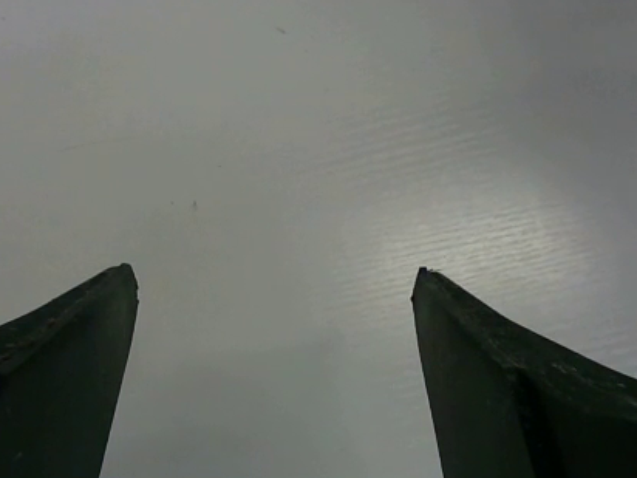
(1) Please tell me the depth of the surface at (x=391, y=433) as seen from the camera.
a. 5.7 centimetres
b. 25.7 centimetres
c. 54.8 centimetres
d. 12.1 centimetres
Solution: b
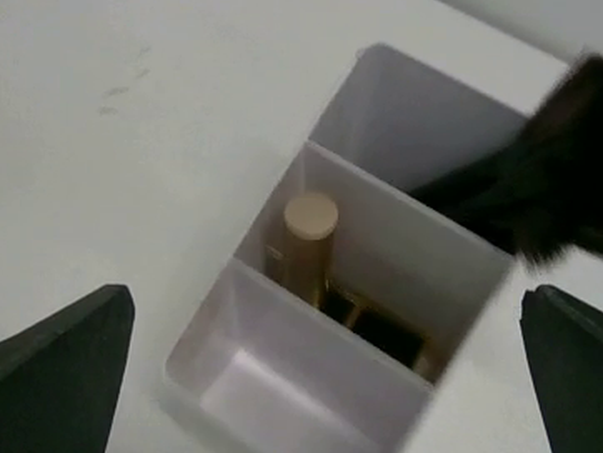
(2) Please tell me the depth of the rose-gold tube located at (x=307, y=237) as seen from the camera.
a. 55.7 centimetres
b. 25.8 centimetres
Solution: b
